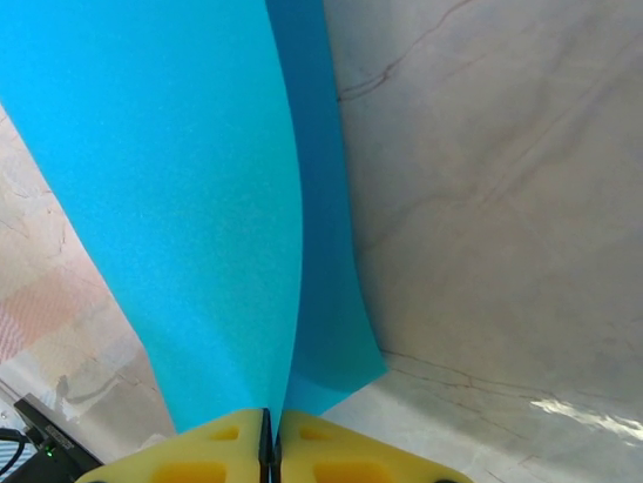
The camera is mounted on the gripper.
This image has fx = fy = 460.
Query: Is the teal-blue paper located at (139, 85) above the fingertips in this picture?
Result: yes
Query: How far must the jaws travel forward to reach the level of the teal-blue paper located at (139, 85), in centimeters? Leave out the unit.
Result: 2.4
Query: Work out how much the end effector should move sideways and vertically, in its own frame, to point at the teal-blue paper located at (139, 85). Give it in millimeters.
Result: 25 left / 63 up
